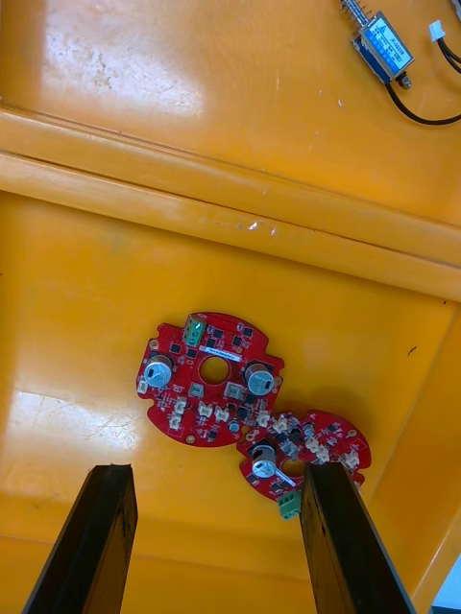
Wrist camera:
Input: How wide does the hand have to open to take the red circuit board at [240, 346]? No need to be exact.
Output: approximately 4 inches
Input: What's the distance from my viewpoint to the red circuit board at [240, 346]? No need to be exact.
Output: approximately 10 inches
